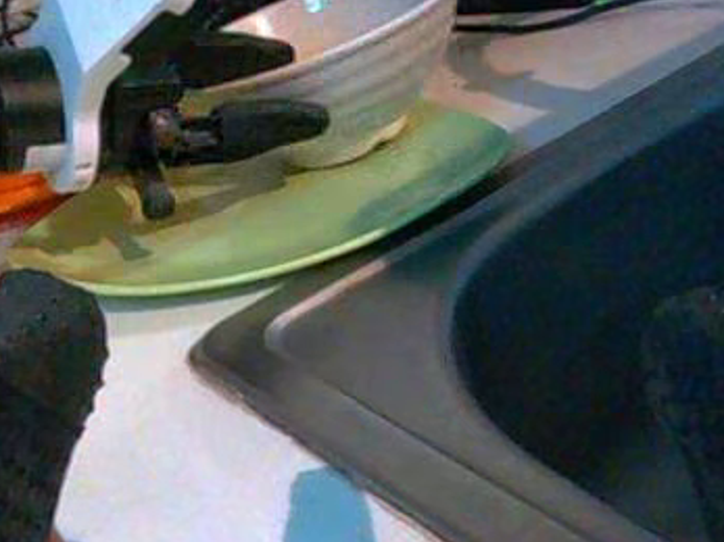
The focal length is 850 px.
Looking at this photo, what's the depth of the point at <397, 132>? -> 420 mm
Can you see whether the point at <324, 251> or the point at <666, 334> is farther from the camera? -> the point at <324, 251>
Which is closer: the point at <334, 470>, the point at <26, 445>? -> the point at <26, 445>
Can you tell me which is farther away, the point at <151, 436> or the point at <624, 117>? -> the point at <624, 117>
